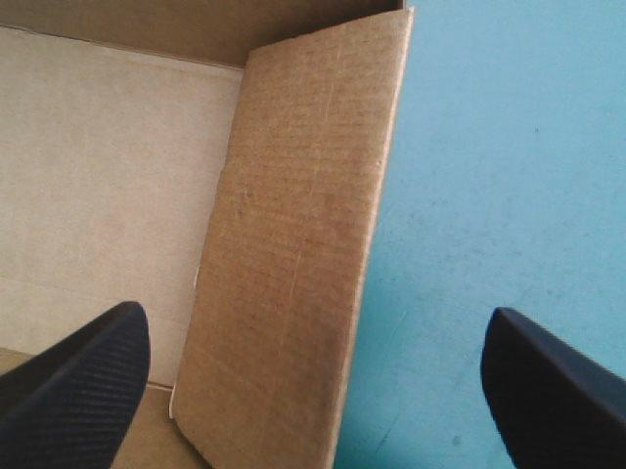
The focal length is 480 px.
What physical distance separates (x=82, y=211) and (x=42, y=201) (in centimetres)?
2.3

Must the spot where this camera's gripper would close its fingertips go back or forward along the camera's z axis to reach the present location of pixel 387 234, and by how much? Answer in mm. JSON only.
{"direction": "forward", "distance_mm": 143}

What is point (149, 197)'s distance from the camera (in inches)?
10.67

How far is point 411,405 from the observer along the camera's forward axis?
0.254 meters

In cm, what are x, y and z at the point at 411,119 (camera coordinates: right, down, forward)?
(5.6, -5.2, 27.3)

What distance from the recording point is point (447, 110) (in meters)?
0.273

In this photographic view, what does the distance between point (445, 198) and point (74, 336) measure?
210mm

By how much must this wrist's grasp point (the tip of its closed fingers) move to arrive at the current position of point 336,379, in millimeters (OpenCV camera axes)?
(6, 16, 18)

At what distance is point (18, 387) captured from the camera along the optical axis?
0.079m

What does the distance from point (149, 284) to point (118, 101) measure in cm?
10.7

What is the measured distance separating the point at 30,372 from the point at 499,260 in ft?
0.759

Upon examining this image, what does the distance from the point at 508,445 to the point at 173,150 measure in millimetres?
223

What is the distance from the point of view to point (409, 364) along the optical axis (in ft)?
0.841

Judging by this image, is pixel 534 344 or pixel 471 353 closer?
pixel 534 344

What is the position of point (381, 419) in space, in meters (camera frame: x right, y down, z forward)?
(0.036, 0.109, 0.254)

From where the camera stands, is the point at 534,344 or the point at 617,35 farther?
the point at 617,35

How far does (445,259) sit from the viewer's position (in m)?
0.262

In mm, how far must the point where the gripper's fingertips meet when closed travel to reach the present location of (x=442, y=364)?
157

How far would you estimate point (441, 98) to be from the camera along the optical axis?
0.274 metres

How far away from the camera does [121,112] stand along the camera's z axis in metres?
0.278

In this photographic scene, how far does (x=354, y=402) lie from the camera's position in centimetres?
25.6

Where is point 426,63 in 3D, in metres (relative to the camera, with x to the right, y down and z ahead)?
(0.066, -0.084, 0.277)

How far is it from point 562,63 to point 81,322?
302mm

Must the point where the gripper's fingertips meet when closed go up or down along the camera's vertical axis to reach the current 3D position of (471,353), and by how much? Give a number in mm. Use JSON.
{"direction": "down", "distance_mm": 42}
